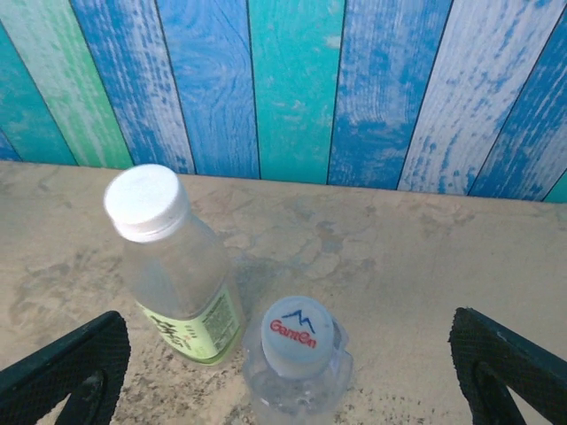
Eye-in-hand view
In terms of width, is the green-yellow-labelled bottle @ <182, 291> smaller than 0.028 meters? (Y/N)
N
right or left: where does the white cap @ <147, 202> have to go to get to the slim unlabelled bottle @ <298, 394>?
Right
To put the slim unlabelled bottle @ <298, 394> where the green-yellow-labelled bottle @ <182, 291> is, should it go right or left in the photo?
Left
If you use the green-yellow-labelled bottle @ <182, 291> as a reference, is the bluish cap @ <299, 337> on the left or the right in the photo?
Right
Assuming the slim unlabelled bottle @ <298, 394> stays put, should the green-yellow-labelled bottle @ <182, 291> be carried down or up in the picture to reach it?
Down
